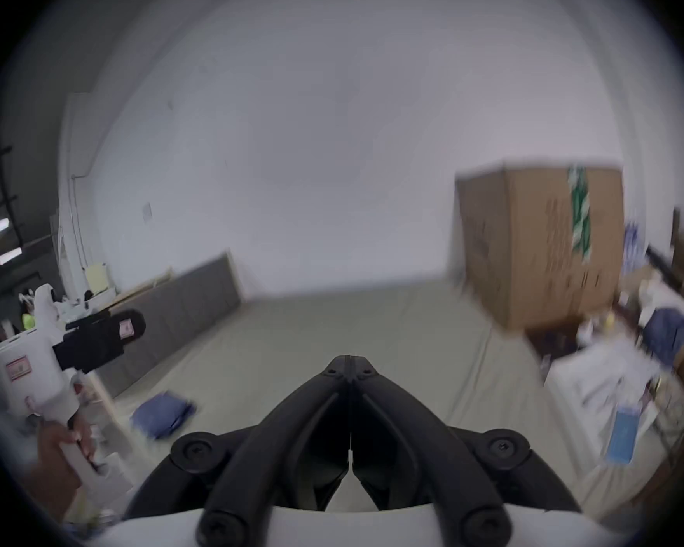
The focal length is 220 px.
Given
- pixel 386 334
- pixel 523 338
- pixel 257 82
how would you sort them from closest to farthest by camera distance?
pixel 523 338, pixel 386 334, pixel 257 82

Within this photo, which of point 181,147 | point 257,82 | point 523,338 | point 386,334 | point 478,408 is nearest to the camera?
point 478,408

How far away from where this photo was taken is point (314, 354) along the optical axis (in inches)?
31.22

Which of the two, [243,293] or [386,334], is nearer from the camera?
[386,334]

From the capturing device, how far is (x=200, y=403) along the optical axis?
1.894ft

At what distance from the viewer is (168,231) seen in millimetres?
1653

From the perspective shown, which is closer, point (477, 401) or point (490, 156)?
point (477, 401)

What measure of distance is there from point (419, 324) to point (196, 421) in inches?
34.09

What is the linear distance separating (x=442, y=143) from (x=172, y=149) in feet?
6.938

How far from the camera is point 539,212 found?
42.3cm

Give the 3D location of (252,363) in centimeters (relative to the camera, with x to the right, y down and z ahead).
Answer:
(-35.9, 36.2, 80.2)

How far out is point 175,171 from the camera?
1430 millimetres

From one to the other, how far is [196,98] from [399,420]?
219.8cm

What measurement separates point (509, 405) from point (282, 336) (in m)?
0.913

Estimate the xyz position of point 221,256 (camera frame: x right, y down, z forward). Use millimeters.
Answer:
(-917, -125, 1520)

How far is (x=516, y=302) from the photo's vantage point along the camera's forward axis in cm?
52.2

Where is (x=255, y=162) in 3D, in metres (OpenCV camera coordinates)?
(-0.559, -0.703, 1.235)

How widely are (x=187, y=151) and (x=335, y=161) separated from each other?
4.321 feet

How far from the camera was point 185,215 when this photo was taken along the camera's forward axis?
5.033ft

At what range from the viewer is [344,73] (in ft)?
2.975

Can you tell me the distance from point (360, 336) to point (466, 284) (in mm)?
631

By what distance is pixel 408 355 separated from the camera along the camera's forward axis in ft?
2.169

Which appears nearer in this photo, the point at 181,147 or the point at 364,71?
the point at 364,71
